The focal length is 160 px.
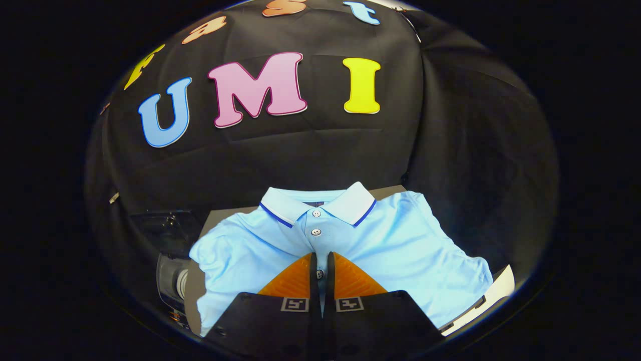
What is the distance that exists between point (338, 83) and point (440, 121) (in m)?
0.66

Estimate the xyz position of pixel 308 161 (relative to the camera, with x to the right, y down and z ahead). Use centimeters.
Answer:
(-9.0, -13.7, 87.6)

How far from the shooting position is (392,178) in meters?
1.13

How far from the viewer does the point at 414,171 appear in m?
1.04

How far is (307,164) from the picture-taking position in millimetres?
885

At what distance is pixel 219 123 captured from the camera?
605 mm

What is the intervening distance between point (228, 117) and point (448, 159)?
125.7 cm

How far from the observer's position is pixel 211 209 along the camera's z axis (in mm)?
893

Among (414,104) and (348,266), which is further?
(414,104)

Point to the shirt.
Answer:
(395, 241)

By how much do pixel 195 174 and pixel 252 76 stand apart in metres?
0.69

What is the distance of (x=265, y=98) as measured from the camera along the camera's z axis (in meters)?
0.61

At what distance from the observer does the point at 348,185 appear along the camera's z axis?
1.05 m

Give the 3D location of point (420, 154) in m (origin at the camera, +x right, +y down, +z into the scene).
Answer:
(0.654, -0.226, 0.953)

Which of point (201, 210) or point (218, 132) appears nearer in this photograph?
point (218, 132)

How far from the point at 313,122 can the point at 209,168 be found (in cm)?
63.9

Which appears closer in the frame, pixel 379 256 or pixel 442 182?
pixel 379 256

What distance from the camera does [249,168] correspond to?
0.81 metres
